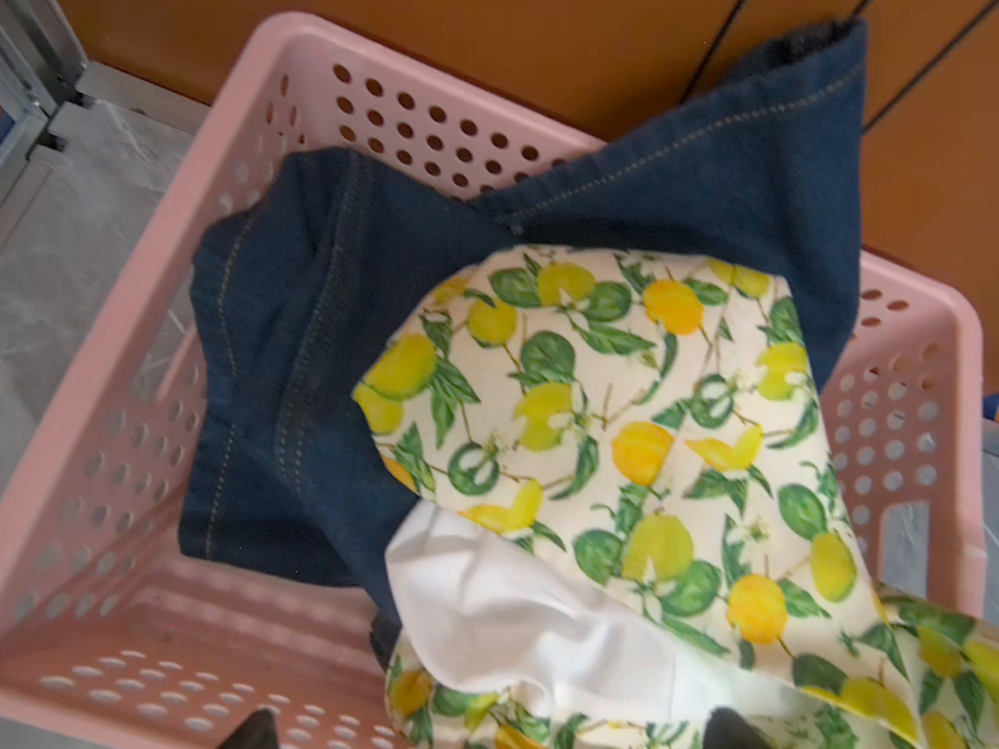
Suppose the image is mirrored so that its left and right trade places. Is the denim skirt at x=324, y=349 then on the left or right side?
right
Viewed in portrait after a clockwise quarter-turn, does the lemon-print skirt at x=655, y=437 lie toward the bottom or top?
bottom
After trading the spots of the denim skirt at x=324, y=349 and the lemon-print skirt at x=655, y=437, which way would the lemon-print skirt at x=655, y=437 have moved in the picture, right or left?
left
